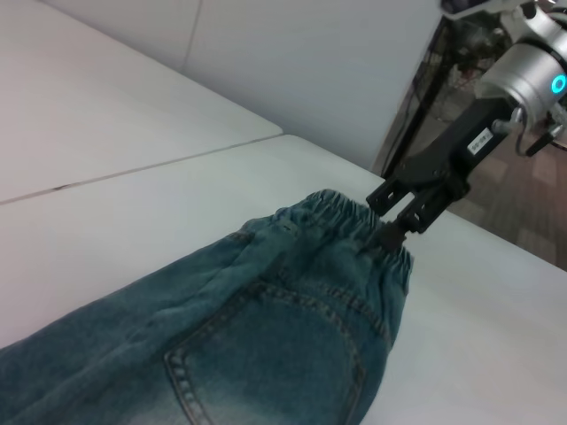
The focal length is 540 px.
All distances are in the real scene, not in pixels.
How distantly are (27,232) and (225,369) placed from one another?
20.2 centimetres

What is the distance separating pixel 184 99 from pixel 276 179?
0.830 feet

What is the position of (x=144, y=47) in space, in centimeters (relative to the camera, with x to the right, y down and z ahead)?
(-24.5, -31.1, 100.3)

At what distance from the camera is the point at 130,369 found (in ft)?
0.934

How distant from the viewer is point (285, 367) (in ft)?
1.064

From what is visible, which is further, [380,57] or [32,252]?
[380,57]

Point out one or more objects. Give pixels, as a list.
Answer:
- gathered waist (341, 217)

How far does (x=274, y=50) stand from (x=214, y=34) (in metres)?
0.116

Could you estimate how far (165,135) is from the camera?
674 mm

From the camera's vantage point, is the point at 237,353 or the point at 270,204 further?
the point at 270,204

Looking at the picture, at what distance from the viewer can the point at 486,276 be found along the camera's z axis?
0.628m

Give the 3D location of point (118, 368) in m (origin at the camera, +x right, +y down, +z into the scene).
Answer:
(-0.082, 0.079, 0.281)

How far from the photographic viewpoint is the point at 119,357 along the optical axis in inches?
11.22

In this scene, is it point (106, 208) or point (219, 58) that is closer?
point (106, 208)

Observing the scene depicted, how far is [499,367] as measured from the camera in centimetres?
46.7

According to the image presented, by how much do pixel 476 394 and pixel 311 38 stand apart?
622mm

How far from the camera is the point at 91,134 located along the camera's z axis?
0.606 meters

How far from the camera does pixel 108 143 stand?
0.597 metres
